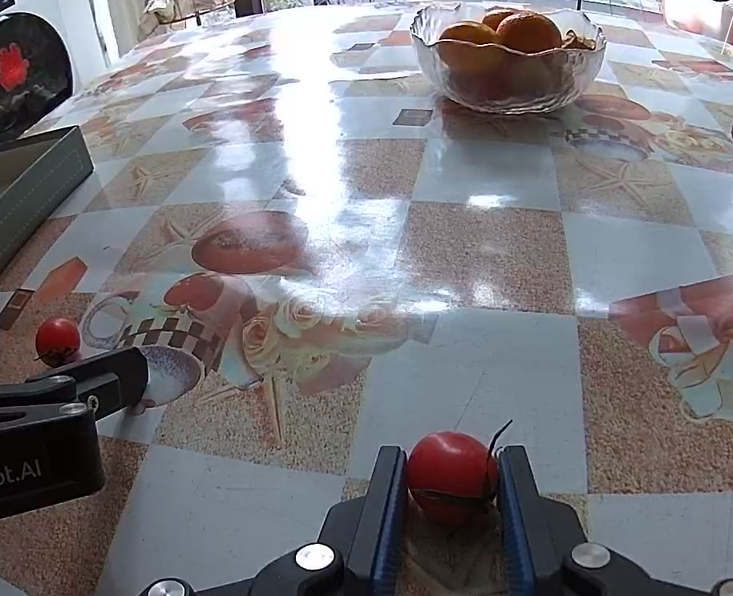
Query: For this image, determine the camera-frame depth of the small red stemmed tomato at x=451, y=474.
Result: 4in
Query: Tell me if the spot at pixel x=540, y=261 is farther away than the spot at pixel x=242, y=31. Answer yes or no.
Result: no
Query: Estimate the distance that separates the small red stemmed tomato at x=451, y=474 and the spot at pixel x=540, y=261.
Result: 4in
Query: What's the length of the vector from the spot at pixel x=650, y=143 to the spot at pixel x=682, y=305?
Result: 5in
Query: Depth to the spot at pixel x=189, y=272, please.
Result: 8in
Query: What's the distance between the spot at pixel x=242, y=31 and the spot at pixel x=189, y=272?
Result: 18in
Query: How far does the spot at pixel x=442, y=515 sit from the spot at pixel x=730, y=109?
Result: 15in
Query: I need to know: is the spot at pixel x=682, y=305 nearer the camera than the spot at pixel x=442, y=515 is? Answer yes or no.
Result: no
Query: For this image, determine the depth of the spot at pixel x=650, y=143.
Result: 10in
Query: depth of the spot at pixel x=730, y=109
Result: 11in
